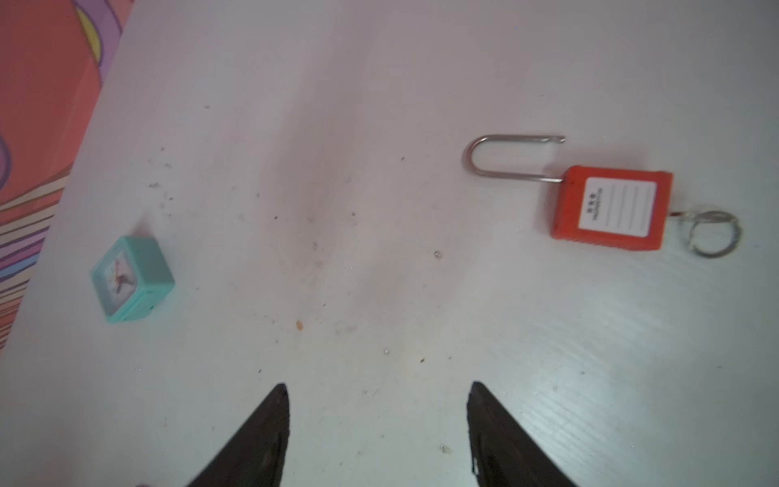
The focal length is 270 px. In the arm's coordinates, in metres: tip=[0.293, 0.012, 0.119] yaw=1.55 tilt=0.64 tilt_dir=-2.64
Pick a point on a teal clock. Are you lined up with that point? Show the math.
Teal clock: at (130, 279)
Going straight down, the gripper lands at: (424, 328)
Error right in the picture ≈ -0.274 m
Error up in the picture ≈ 0.032 m
Picture right, in the arm's axes = (cos(yaw), sin(yaw)) = (cos(1.55), sin(1.55)) = (0.021, 1.000)
Picture up, in the arm's axes = (-sin(yaw), cos(yaw)) = (-1.000, 0.021)
Move = error right × picture right + error up × picture up = -0.274 × (0.021, 1.000) + 0.032 × (-1.000, 0.021) = (-0.038, -0.273) m
Goal = tip + move = (0.293, 0.012) + (-0.038, -0.273) = (0.255, -0.261) m
Distance to move = √((-0.038)² + (-0.273)²) = 0.276 m
Lined up (within 0.02 m)? 0.276 ≥ 0.02, so no
